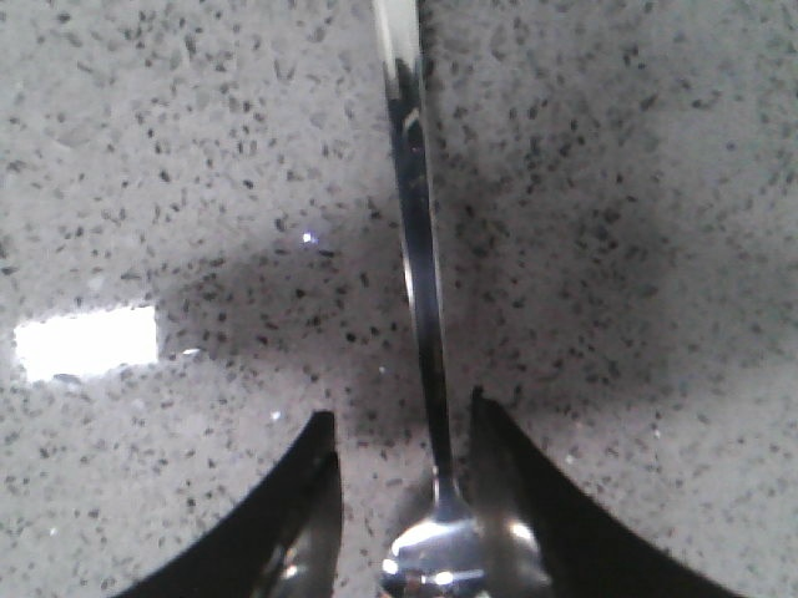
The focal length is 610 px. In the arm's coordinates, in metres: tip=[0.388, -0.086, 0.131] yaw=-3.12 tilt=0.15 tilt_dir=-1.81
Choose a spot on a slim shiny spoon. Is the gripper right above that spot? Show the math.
Slim shiny spoon: pixel (423, 313)
Going straight down, the gripper lands at: (405, 403)
Error right in the picture ≈ 0.004 m
Error up in the picture ≈ 0.021 m
Picture right, in the arm's axes = (cos(yaw), sin(yaw)) = (cos(-3.12), sin(-3.12)) = (-1.000, -0.022)
Picture up, in the arm's axes = (-sin(yaw), cos(yaw)) = (0.022, -1.000)
Move = error right * picture right + error up * picture up = 0.004 * (-1.000, -0.022) + 0.021 * (0.022, -1.000) = (-0.004, -0.021) m
Target = tip + move = (0.388, -0.086) + (-0.004, -0.021) = (0.384, -0.107) m
Distance to move = sqrt((-0.004)^2 + (-0.021)^2) = 0.021 m
Lined up (within 0.02 m)? 0.021 >= 0.02, so no
